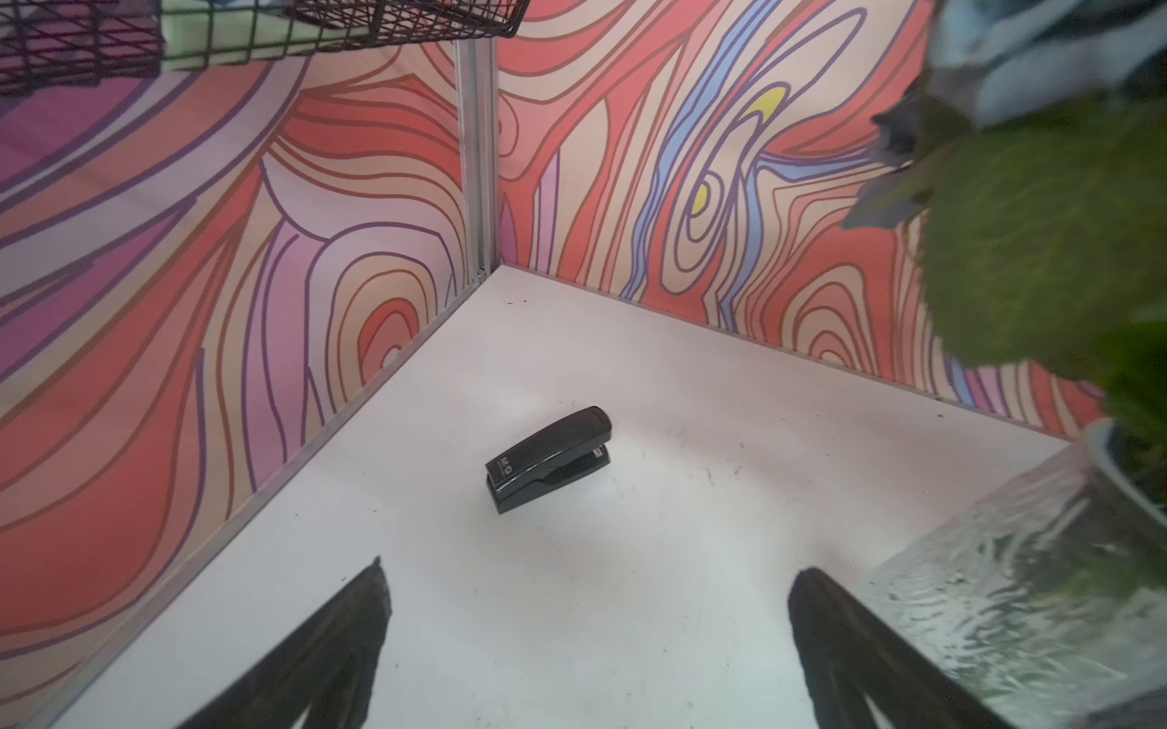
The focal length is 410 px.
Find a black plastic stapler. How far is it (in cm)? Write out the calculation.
Pixel: (549, 457)
Edge pixels: (487, 486), (612, 429)
Size in the image = sqrt((612 - 487)**2 + (486 - 429)**2) = 137 px
Physical size ~ 10.1 cm
Depth = focal length * physical size / size in the image = 410 * 10.1 / 137 = 30.2 cm
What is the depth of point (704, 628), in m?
0.271
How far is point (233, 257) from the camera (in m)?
0.273
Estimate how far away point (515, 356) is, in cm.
43.4
